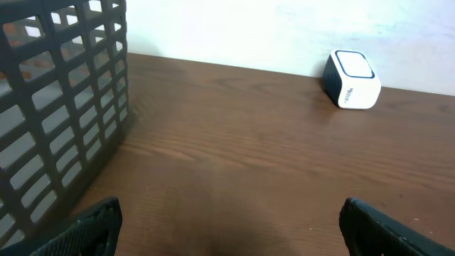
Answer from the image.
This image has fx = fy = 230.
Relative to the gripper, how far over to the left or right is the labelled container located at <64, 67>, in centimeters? left: 12.9 cm
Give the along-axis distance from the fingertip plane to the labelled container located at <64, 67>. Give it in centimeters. 11.1 cm
